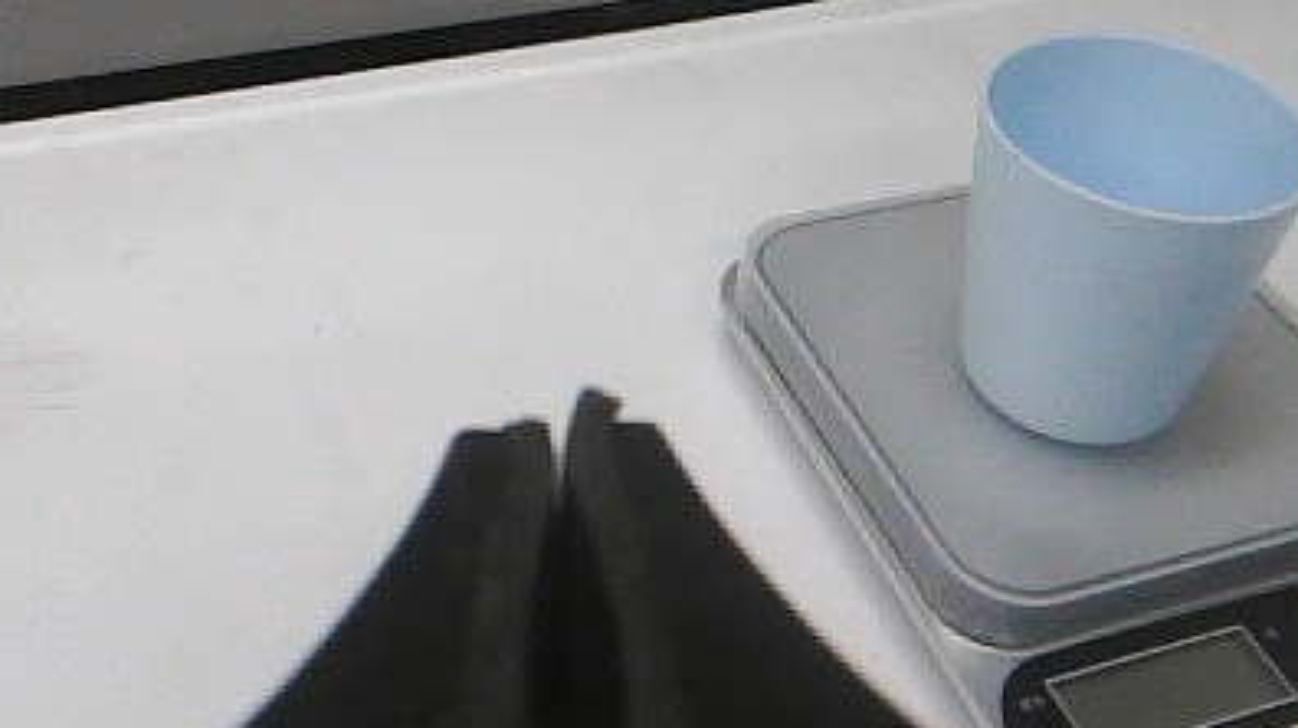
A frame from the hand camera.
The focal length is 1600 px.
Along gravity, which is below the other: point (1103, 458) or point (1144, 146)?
It's point (1103, 458).
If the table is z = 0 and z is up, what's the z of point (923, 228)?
Its height is 35 mm.
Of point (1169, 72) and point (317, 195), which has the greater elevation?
It's point (1169, 72).
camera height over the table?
The camera is at 327 mm.
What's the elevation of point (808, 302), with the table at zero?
It's 34 mm up.
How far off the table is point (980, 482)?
It's 33 mm up.
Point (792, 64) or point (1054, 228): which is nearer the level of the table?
It's point (792, 64).
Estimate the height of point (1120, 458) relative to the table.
Its height is 33 mm.
